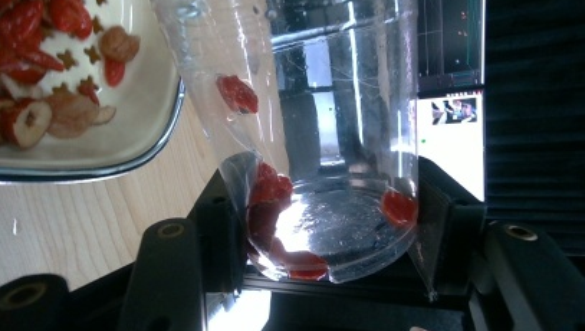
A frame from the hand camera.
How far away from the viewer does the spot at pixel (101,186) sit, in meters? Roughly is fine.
approx. 0.24 m
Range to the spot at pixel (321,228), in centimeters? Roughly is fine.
approx. 8 cm
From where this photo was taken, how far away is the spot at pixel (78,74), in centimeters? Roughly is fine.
approx. 12 cm
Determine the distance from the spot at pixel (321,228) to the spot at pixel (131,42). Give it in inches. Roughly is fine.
approx. 5 in
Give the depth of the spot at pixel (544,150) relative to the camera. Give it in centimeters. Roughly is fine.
approx. 237 cm
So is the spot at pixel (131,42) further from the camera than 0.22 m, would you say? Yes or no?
no
